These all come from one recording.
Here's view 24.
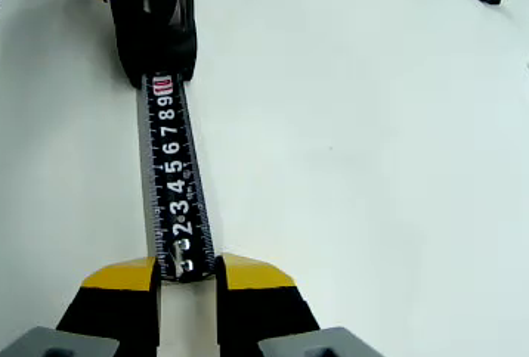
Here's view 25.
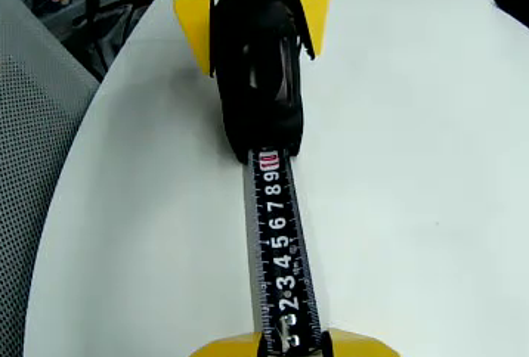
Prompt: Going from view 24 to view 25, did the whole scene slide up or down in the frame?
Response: Down.

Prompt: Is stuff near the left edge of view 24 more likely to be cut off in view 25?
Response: No.

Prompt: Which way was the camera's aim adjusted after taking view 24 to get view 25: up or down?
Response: Up.

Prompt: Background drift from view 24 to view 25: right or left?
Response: Right.

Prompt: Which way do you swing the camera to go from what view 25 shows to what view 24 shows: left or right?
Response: Right.

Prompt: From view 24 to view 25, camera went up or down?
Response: Up.

